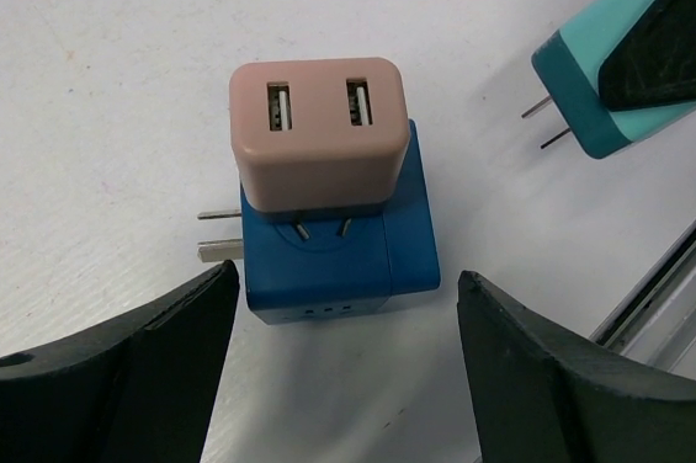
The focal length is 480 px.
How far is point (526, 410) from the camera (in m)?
0.086
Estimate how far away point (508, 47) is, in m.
0.246
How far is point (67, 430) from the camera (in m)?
0.066
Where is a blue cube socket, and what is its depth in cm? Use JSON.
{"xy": [317, 267], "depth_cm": 14.3}
